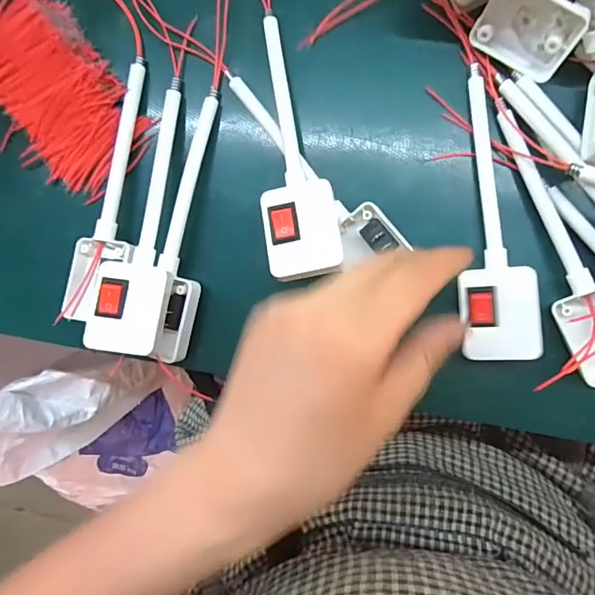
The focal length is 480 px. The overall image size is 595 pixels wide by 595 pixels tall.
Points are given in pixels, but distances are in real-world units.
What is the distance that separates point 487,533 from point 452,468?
2.00 inches

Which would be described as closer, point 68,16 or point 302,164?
point 302,164

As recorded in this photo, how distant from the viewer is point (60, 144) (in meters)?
0.298

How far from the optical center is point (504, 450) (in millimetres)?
361

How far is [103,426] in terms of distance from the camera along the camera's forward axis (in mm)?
573

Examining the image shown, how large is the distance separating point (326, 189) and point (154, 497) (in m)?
0.160

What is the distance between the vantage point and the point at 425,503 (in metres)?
0.295

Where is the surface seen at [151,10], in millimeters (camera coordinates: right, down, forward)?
(-86, -171, 287)

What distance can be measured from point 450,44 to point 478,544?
0.291 m

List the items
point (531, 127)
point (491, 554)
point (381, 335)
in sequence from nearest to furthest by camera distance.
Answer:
1. point (381, 335)
2. point (531, 127)
3. point (491, 554)

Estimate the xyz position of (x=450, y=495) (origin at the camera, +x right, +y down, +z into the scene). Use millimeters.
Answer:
(96, 123, 300)

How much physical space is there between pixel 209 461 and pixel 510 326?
0.160m

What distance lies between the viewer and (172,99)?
283mm

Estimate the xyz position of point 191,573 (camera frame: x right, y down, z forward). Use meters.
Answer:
(-0.040, 0.105, 0.190)

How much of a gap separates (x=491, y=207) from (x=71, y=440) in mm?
508

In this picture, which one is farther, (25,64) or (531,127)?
(25,64)

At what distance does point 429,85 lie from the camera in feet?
0.863

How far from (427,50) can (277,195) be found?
12.0cm

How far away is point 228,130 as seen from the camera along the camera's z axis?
0.291 m

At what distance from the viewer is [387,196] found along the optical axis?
10.52 inches

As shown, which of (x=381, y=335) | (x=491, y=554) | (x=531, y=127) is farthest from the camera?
(x=491, y=554)

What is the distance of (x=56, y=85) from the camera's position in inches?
11.30
